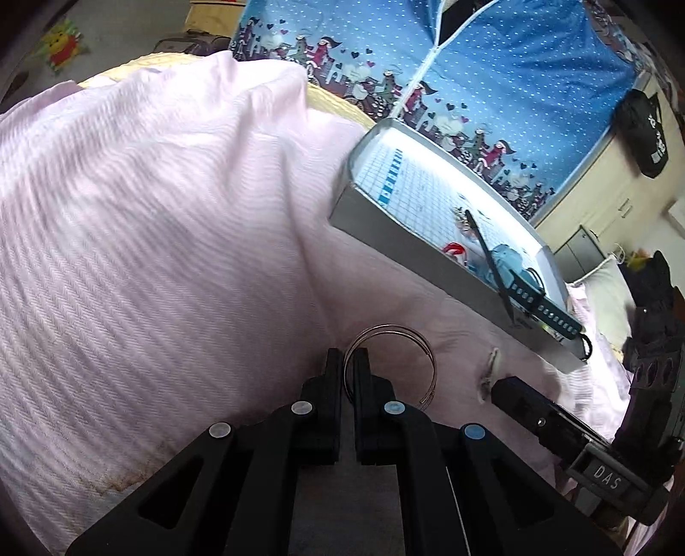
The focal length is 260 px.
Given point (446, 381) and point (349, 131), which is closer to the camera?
point (446, 381)

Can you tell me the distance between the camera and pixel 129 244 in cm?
7.5

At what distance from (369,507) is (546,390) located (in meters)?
0.217

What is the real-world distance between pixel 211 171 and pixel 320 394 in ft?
0.409

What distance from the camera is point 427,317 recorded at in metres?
0.165

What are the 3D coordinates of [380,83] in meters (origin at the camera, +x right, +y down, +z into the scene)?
(0.127, -0.707, 0.698)

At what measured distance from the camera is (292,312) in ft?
0.372

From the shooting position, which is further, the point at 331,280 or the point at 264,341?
the point at 331,280

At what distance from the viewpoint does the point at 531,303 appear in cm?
16.9

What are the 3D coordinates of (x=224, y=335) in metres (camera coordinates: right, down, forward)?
(-0.042, 0.017, 0.086)

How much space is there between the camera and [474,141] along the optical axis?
75.8 centimetres

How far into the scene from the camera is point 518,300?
0.178m

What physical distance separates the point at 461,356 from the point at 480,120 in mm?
924

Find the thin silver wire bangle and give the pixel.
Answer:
[392,362]

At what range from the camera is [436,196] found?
281 millimetres

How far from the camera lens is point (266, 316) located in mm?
101

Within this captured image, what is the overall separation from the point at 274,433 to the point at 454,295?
0.549ft

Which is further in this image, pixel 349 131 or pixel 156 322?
pixel 349 131
